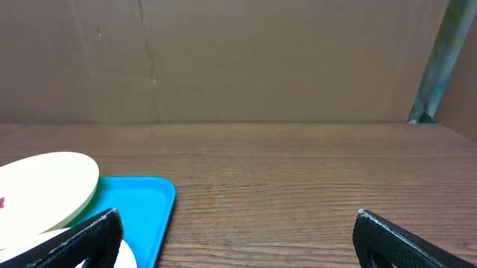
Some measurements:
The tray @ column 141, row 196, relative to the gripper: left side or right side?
In this image, the tray @ column 141, row 196 sits on the gripper's left.

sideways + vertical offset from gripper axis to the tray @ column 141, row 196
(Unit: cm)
In the gripper frame, pointing the fingers straight at the tray @ column 141, row 196 calls for a shift of 14.6 cm left and 17.1 cm down.

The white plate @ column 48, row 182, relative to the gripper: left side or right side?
In this image, the white plate @ column 48, row 182 sits on the gripper's left.

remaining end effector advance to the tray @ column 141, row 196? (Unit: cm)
The approach-axis offset between the TCP and the tray @ column 141, row 196 is 22.4 cm.

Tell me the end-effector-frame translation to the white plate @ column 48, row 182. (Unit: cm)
In gripper coordinates, the offset from the fingertips to the white plate @ column 48, row 182 is 30.4 cm left, 16.1 cm down and 24.5 cm forward.

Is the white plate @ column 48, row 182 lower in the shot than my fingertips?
No.

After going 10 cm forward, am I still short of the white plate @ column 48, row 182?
Yes.

